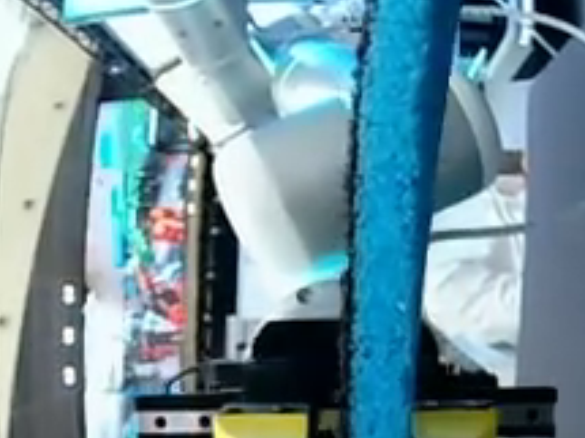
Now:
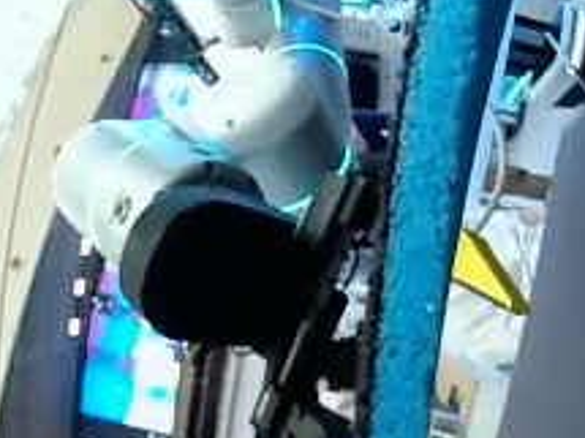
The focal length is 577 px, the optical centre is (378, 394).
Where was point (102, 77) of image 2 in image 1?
[58, 125]
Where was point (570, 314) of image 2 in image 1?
[573, 269]
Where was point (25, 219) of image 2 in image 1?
[4, 276]
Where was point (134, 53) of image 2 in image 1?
[87, 96]
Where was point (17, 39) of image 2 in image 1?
out of view
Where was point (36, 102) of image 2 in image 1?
out of view
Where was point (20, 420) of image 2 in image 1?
out of view
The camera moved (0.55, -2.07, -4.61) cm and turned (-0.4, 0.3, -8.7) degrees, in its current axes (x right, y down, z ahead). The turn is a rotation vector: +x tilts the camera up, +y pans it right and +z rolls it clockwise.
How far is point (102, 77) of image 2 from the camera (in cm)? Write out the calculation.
Match in image 1: (58, 125)
Lens distortion: too large to triangulate
Depth ~ 490.7 cm
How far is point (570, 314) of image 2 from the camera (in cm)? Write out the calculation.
Match in image 1: (573, 269)
Lens distortion: too large to triangulate
Depth ~ 79.0 cm
